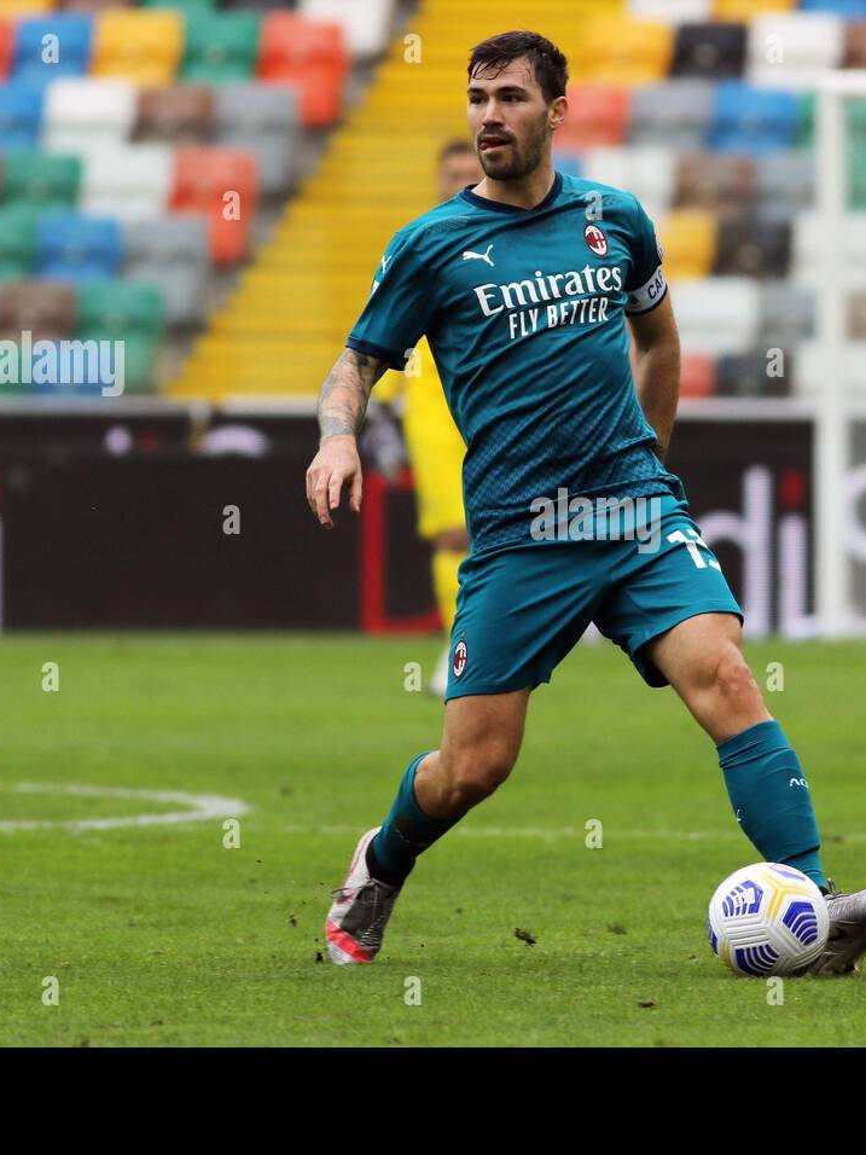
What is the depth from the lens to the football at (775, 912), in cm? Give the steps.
Edge pixels: (706, 920), (829, 919)
Physical size across the view ~ 24.9 cm
Apparent size = sqrt((829 - 706)**2 + (920 - 919)**2) = 123 px
Focal length ~ 2840 px
Depth = focal length * physical size / apparent size = 2840 * 24.9 / 123 = 574.9 cm
